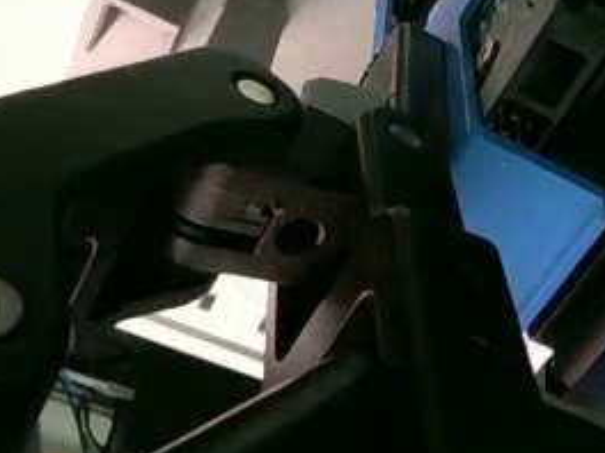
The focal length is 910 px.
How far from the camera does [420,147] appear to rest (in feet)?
0.37

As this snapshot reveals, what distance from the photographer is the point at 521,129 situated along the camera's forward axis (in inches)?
5.19

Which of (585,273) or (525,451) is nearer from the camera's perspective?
(525,451)

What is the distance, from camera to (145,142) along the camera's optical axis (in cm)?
9.5

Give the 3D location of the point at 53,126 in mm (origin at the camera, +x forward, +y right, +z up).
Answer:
(92, -24, 10)

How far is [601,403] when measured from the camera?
0.12 meters

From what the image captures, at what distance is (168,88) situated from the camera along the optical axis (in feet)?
0.34

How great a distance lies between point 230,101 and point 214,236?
1.6 cm

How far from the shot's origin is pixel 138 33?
47.0 cm

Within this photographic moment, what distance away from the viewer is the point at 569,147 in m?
0.13

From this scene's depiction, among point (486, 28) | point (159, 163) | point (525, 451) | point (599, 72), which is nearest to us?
point (525, 451)

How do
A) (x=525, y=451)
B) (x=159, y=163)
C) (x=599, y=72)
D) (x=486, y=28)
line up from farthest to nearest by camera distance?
1. (x=486, y=28)
2. (x=599, y=72)
3. (x=159, y=163)
4. (x=525, y=451)

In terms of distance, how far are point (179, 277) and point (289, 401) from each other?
0.03m

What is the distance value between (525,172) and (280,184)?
3.9cm

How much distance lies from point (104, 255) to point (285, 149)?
0.03m

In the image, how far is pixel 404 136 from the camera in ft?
0.38

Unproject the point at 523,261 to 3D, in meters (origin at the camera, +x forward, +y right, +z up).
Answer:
(0.132, 0.033, -0.005)

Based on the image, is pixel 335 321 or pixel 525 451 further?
pixel 335 321

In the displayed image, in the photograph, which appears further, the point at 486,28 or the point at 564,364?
the point at 486,28

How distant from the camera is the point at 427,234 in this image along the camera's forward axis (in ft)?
0.31

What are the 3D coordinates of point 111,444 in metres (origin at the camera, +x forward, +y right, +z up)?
(1.465, -0.290, -0.336)

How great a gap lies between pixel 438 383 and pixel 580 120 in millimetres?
65

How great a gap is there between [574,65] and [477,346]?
0.06 metres
